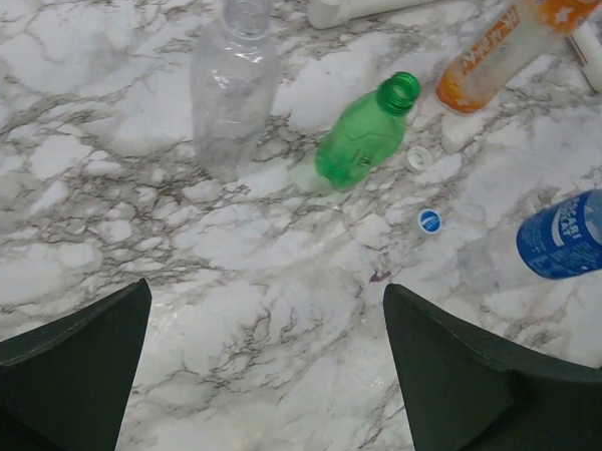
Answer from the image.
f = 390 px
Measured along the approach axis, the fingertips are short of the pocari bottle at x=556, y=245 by 4.9 inches.
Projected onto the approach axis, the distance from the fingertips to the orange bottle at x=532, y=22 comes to 11.9 inches.
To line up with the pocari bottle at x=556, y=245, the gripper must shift right.
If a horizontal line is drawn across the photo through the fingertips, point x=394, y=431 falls below it.
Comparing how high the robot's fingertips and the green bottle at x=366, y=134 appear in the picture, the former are lower.
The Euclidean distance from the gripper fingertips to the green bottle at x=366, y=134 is 8.9 inches.
